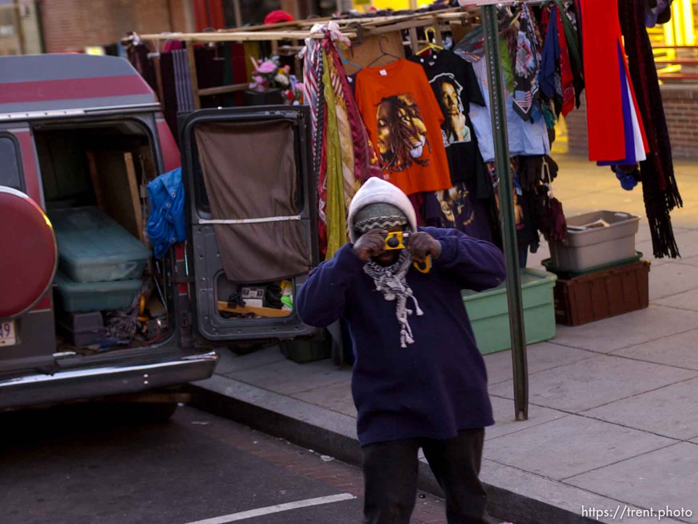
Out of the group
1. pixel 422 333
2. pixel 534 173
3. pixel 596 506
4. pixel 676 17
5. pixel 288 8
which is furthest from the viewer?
pixel 288 8

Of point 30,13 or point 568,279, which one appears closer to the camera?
point 568,279

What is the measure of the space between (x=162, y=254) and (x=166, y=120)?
6349 millimetres

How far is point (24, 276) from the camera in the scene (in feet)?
39.0

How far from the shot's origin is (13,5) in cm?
3859

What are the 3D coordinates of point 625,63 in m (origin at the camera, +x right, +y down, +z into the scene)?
(1.93, -1.39, 14.92)

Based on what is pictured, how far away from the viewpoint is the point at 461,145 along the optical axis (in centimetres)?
1553

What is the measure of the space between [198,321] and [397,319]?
5261 mm

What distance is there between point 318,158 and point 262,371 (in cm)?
215

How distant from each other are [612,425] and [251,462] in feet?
8.11

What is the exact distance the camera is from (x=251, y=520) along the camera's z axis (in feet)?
36.2

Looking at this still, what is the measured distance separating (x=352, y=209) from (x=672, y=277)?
10511 mm

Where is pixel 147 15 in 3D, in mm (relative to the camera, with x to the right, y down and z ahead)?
(-3574, -4363, 38000)

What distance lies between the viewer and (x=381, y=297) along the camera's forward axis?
8.12 meters

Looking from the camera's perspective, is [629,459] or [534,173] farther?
[534,173]

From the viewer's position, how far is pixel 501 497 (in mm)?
10508

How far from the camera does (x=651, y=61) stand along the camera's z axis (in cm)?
1500

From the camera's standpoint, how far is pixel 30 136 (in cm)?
1294

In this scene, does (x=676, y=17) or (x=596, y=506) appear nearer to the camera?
(x=596, y=506)

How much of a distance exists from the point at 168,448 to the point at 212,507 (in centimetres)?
242

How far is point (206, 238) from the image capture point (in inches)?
516

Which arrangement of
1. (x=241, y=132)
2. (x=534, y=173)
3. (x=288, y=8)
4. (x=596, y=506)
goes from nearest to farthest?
(x=596, y=506) < (x=241, y=132) < (x=534, y=173) < (x=288, y=8)

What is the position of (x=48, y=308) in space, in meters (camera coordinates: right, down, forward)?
(-1.78, 0.28, 12.71)
